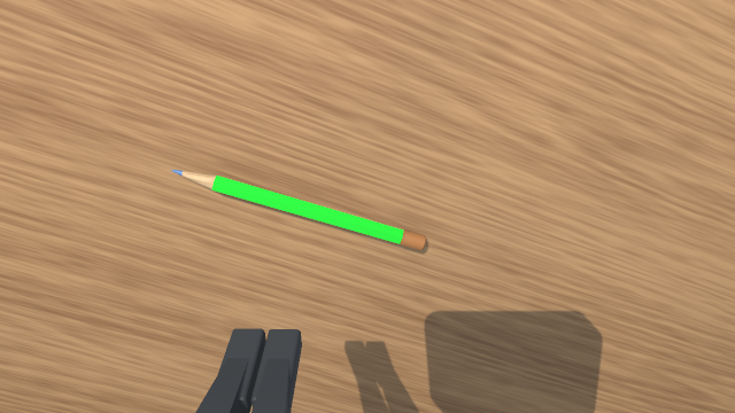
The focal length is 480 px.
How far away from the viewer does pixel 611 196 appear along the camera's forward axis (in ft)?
0.670

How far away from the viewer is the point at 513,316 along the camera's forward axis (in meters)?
0.238

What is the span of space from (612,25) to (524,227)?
87mm

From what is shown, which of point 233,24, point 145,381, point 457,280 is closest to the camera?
point 233,24

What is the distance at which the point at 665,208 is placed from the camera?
0.207 meters

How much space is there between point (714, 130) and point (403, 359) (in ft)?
0.577

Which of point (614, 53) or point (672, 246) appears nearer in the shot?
point (614, 53)

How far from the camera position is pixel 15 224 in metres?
0.214

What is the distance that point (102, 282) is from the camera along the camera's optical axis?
230 mm

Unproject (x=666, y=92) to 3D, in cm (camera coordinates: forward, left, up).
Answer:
(18.2, -11.5, 4.4)

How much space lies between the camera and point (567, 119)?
0.616ft

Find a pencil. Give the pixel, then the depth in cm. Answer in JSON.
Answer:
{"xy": [307, 209], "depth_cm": 20.1}

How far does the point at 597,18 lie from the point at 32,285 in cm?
27.4

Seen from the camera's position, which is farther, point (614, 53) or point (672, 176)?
point (672, 176)

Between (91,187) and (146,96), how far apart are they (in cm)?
5.2

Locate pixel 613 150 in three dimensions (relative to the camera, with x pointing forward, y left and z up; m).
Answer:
(0.194, -0.101, 0.023)

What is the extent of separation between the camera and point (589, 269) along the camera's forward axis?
0.223m

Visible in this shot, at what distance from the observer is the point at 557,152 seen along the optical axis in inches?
7.65
